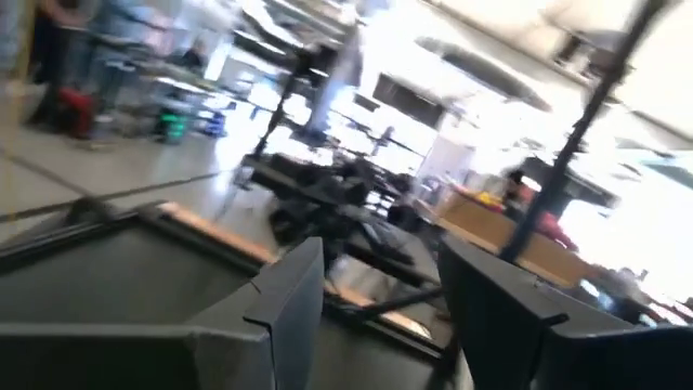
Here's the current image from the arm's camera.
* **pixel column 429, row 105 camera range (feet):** 15.5
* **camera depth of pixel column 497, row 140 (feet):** 15.2
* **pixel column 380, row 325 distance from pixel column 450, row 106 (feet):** 14.5
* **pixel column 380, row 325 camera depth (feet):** 2.4
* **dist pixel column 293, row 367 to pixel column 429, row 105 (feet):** 16.2
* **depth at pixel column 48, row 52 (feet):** 9.5
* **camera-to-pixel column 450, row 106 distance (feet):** 15.4
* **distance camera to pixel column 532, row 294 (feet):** 0.2
